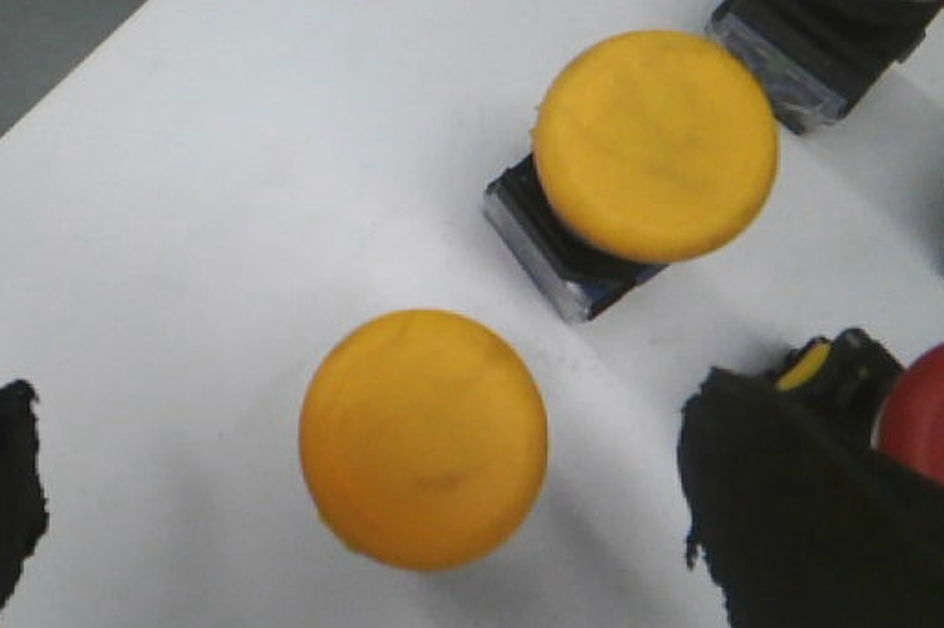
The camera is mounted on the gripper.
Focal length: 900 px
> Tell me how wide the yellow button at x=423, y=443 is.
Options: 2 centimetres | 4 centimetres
4 centimetres
